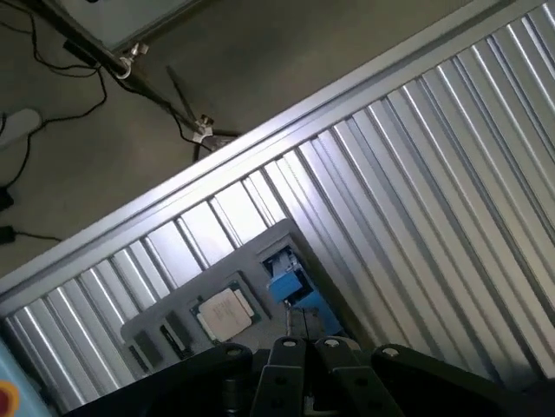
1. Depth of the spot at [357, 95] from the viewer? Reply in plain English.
Measured from the camera, the spot at [357, 95] is 0.338 m away.
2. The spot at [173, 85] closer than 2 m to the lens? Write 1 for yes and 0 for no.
1
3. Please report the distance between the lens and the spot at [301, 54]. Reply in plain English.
Judging by eye, the spot at [301, 54] is 1.149 m from the camera.
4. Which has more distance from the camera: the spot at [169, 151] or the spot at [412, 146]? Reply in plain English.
Of the spot at [412, 146] and the spot at [169, 151], the one farther from the camera is the spot at [169, 151].
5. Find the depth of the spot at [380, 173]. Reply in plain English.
Seen from the camera, the spot at [380, 173] lies at a depth of 0.342 m.
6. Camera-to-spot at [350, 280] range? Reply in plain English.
Measured from the camera, the spot at [350, 280] is 0.340 m away.
